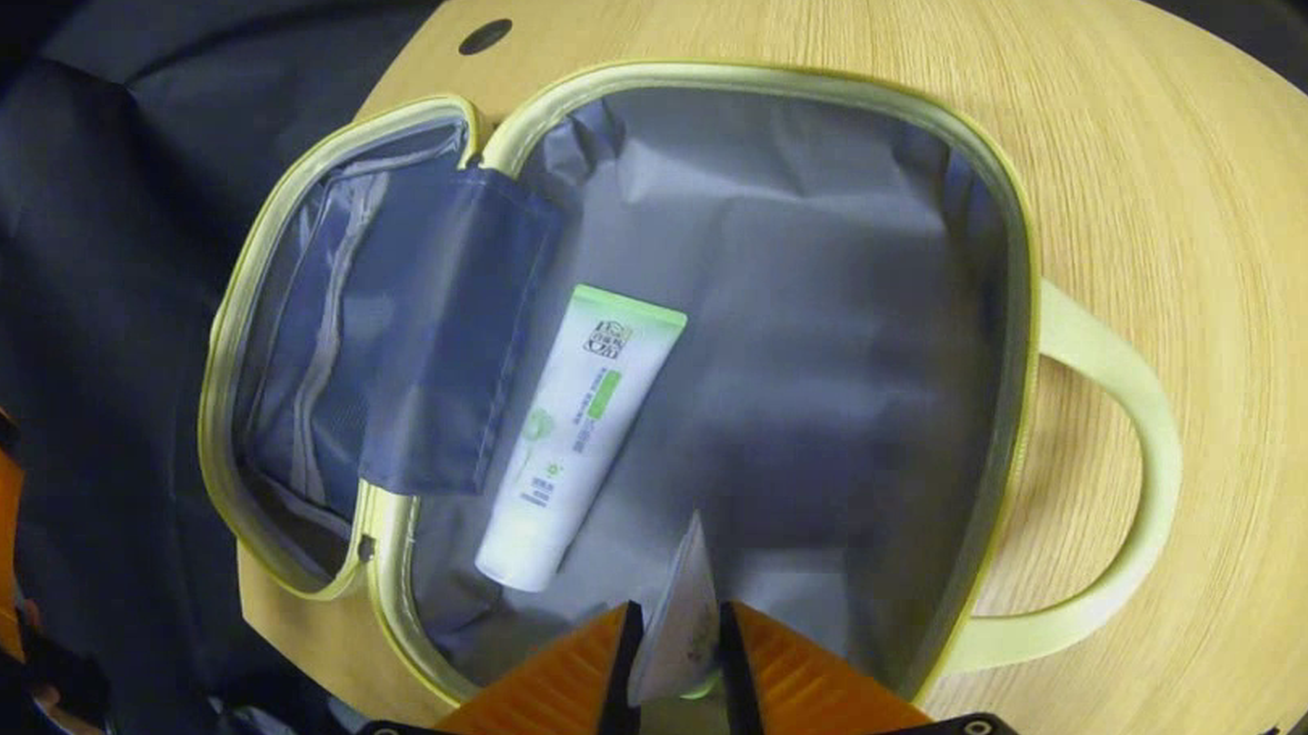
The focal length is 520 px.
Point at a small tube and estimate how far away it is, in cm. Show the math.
Pixel: (620, 333)
Edge pixels: (525, 421), (612, 456)
Apparent size = √((612 − 525)² + (456 − 421)²) = 94 px
Physical size ≈ 4.1 cm
Depth = focal length × physical size ÷ apparent size = 520 × 4.1 ÷ 94 = 22.7 cm
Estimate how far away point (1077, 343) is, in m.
0.140
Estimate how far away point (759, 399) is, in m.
0.203
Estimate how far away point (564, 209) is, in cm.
24.0
